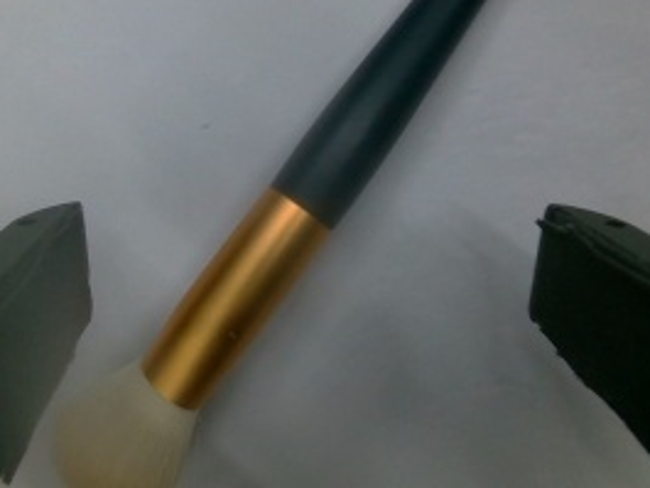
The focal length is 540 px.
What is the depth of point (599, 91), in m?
0.117
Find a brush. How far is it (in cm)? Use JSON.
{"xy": [126, 423], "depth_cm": 10.9}
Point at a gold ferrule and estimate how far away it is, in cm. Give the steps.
Pixel: (239, 290)
Edges: (161, 394), (301, 207)
Apparent size = √((301 − 161)² + (394 − 207)²) = 234 px
True size ≈ 4.8 cm
Distance from the camera = focal length × true size ÷ apparent size = 540 × 4.8 ÷ 234 = 11.1 cm
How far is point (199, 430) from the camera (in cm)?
12.7
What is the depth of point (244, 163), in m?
0.128
